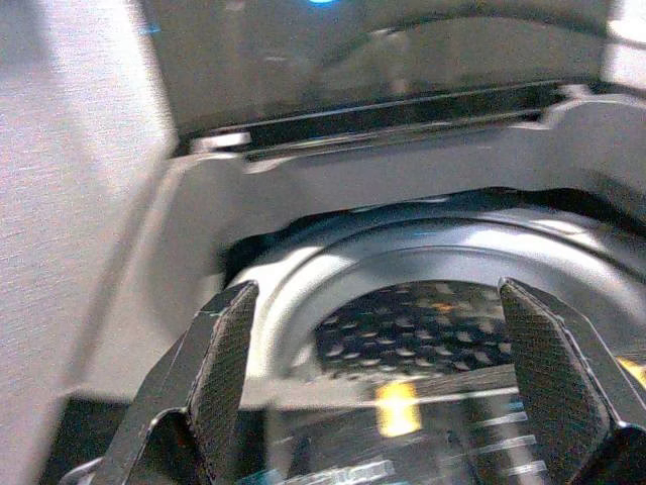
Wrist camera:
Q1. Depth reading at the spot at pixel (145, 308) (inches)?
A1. 8.8

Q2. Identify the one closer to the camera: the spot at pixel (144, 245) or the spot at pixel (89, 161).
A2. spot at pixel (144, 245)

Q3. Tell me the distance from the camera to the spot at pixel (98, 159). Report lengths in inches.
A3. 17.9

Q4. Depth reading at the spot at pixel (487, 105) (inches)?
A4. 15.6

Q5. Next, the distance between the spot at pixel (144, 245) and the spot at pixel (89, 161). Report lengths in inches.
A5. 10.1

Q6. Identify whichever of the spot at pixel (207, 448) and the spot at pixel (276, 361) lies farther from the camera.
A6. spot at pixel (276, 361)

